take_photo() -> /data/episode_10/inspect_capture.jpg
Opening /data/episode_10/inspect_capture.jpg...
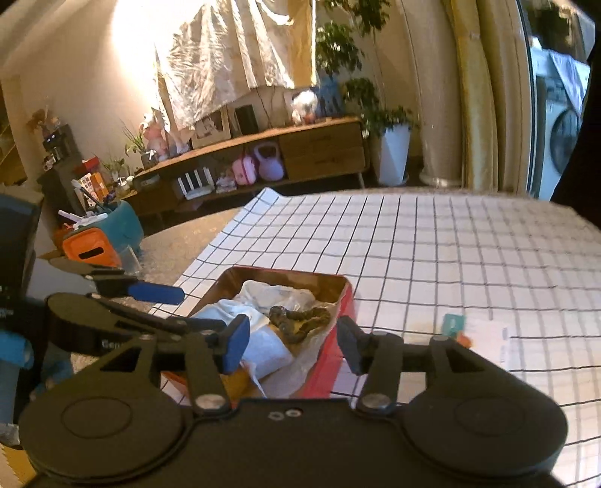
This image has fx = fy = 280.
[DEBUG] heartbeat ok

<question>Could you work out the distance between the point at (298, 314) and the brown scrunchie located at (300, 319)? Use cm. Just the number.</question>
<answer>0.7</answer>
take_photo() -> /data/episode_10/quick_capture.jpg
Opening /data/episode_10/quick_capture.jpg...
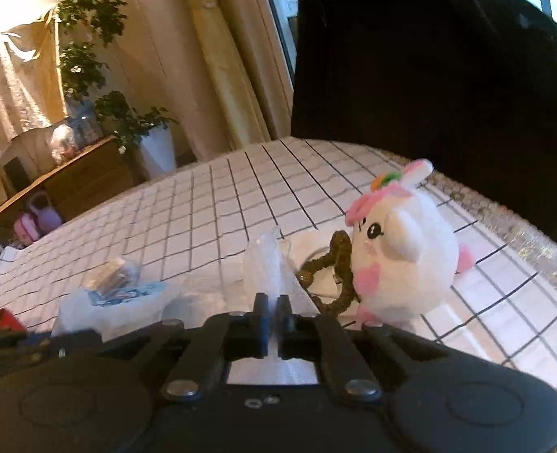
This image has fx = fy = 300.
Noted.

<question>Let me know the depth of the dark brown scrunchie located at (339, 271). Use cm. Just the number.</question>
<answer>24.6</answer>
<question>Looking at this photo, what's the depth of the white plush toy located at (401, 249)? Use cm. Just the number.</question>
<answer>18.2</answer>
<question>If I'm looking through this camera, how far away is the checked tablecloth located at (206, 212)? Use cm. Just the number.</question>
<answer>43.6</answer>
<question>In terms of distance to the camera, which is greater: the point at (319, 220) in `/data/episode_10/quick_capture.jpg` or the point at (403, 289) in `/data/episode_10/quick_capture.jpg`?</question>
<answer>point at (319, 220) in `/data/episode_10/quick_capture.jpg`</answer>
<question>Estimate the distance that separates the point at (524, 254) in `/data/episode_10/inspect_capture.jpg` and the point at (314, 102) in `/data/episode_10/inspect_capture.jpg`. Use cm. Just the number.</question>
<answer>151.1</answer>
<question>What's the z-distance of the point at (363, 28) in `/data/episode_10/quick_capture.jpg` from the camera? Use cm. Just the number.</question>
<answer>44.6</answer>
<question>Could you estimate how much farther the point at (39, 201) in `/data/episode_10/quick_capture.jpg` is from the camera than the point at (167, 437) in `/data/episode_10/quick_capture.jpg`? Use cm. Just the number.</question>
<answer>125.9</answer>
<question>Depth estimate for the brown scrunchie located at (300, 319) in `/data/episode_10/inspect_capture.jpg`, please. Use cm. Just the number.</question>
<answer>29.9</answer>
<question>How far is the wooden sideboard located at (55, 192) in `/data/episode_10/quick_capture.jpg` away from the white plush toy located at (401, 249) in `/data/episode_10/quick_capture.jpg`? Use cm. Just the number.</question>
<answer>176.0</answer>
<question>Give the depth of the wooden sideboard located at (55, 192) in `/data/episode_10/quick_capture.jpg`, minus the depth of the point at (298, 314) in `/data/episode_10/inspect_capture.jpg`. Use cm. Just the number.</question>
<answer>103.5</answer>
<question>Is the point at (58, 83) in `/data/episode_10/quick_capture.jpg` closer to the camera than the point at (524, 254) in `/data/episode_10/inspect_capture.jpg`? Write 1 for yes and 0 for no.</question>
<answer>0</answer>
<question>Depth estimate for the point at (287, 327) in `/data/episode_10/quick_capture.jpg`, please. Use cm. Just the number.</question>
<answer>9.6</answer>
